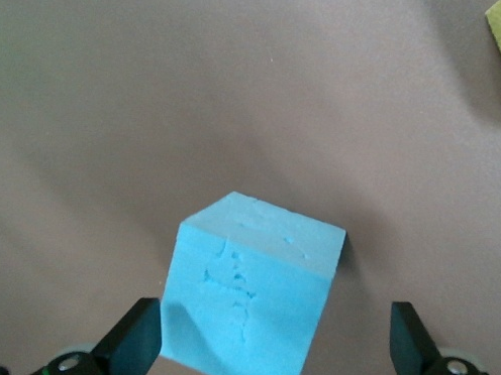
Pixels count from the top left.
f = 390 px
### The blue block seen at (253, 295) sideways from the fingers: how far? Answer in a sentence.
In the left-right direction, the blue block seen at (253, 295) is displaced from the claw by 8 mm left.

